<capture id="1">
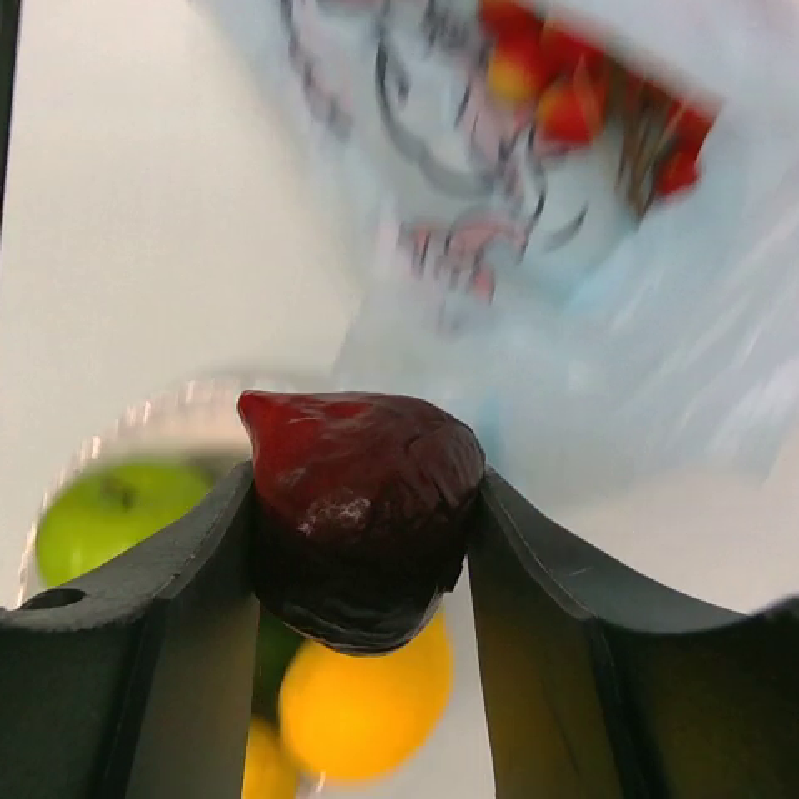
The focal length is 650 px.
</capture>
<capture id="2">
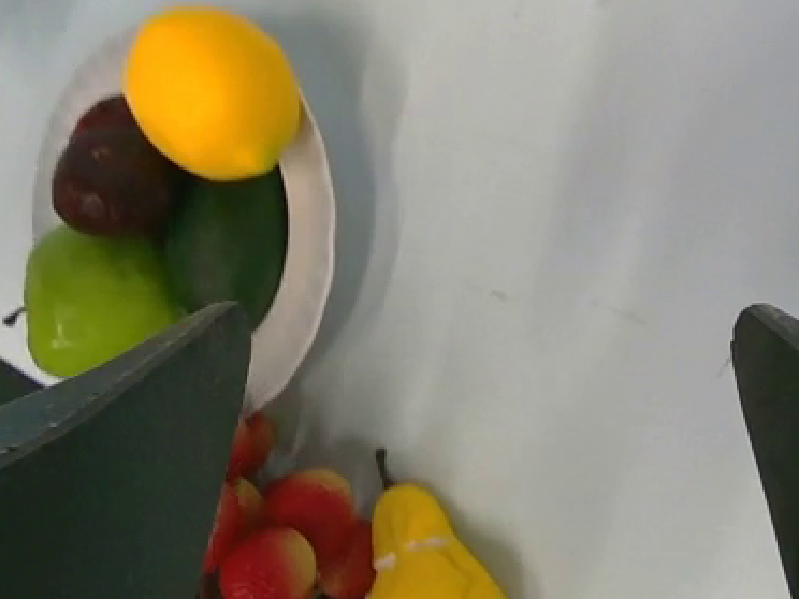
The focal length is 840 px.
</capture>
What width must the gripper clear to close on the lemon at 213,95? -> Approximately 7.9 cm.
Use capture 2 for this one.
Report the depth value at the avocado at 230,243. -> Approximately 38.1 cm.
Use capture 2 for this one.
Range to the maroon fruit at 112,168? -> Approximately 35.7 cm.
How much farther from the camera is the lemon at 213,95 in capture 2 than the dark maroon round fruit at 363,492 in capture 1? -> 22.2 cm.
